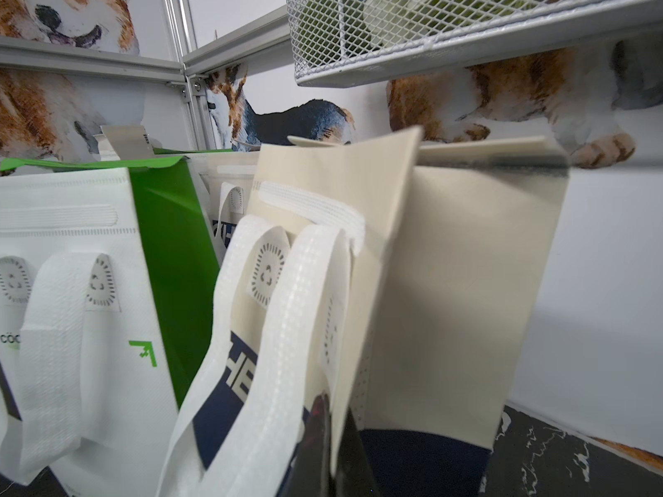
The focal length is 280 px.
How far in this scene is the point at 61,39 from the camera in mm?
412

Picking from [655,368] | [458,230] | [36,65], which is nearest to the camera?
[458,230]

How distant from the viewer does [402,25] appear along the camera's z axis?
0.189m

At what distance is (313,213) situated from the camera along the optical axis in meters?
0.121

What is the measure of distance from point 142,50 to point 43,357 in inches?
21.15

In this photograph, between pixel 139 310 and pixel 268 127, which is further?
pixel 268 127

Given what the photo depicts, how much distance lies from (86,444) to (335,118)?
0.391 metres

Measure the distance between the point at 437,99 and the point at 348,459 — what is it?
0.332 m

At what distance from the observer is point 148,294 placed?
0.466ft

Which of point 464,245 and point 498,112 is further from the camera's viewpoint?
point 498,112

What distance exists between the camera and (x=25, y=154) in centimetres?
39.9

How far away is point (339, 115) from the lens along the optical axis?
1.268ft

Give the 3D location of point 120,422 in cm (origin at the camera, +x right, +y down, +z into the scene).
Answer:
(-12.2, 9.4, 16.1)

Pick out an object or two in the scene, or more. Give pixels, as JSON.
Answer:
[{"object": "bag", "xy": [456, 280]}]

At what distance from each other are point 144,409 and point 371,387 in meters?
0.136

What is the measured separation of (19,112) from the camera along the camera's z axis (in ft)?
1.279

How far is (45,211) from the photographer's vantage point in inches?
5.52

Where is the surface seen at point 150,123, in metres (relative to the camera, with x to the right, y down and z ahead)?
(-0.327, -0.211, 0.509)
